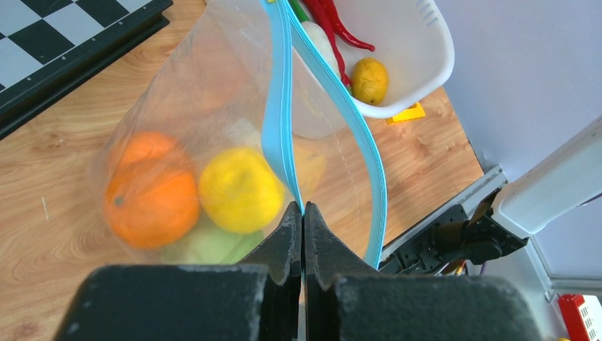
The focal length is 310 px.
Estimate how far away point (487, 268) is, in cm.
59.4
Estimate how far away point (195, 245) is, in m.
0.268
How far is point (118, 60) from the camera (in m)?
0.351
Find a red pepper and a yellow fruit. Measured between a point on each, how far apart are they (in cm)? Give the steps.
Red pepper: at (352, 40), depth ≈ 52.1 cm
Yellow fruit: at (368, 74), depth ≈ 49.1 cm
Difference in the image plane ≈ 7.1 cm
Depth difference = 52.1 - 49.1 = 3.0 cm
Distance = √(difference in the image plane² + depth difference²) = √(7.1² + 3.0²) = 7.7 cm
